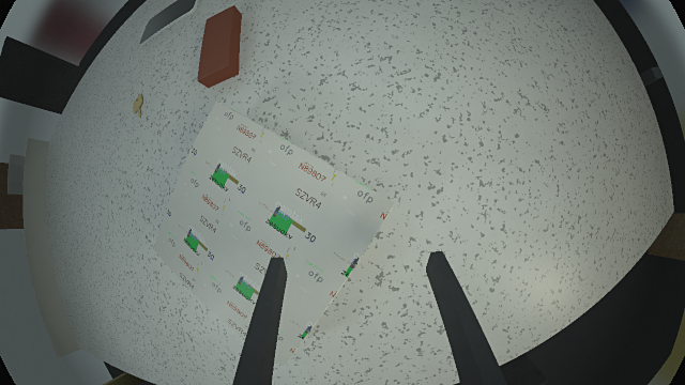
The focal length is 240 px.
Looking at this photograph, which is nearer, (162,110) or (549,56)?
(549,56)

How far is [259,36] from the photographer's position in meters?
0.23

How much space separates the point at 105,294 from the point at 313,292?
0.49 metres

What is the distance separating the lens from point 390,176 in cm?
19.6

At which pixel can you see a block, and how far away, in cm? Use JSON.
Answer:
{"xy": [221, 47], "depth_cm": 20.9}

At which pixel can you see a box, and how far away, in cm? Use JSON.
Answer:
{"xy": [261, 216], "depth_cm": 16.0}

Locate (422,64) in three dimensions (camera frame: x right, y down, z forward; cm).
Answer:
(7.7, -12.3, 19.5)

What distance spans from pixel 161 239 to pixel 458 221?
27.5 centimetres

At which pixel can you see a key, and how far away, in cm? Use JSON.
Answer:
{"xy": [138, 105], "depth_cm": 25.8}

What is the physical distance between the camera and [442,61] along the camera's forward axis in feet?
0.63

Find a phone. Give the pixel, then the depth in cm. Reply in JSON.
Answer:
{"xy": [168, 18], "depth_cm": 25.9}

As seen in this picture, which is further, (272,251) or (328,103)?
(328,103)

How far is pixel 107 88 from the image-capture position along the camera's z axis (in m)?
0.30

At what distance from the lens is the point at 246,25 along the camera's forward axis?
23.2cm

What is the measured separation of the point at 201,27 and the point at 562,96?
48.5 cm

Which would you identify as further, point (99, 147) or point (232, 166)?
point (99, 147)

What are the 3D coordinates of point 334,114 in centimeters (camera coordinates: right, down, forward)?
(-0.7, -7.0, 20.6)

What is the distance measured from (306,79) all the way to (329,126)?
0.06 metres

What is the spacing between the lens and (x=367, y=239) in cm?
14.7

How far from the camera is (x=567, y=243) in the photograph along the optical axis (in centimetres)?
16.2

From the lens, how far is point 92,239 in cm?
28.1
